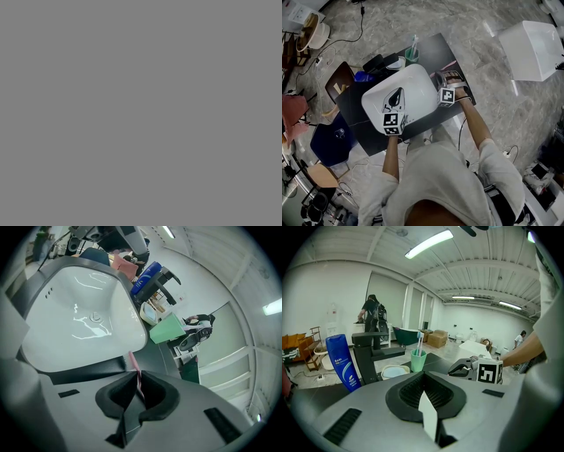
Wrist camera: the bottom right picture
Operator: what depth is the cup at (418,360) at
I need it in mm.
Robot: 251mm.
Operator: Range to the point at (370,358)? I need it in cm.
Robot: 14.5cm.
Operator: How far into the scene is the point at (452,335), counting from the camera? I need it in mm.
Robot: 4663mm.
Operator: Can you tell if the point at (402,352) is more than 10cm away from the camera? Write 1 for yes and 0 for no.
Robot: 1
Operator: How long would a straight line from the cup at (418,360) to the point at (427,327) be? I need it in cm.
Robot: 414.9cm.
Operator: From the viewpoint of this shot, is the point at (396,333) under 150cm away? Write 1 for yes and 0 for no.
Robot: 0
